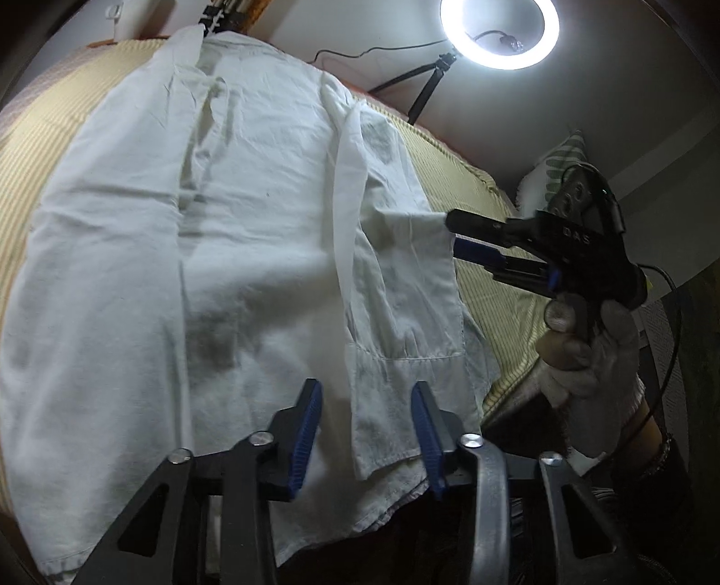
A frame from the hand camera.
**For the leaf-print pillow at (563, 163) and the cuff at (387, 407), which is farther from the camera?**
the leaf-print pillow

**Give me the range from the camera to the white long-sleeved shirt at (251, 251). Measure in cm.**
14.2 cm

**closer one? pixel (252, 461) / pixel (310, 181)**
pixel (252, 461)

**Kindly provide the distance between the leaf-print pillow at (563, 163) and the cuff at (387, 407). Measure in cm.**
101.2 cm

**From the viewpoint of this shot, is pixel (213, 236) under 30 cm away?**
yes

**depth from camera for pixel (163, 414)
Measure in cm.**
8.0 cm

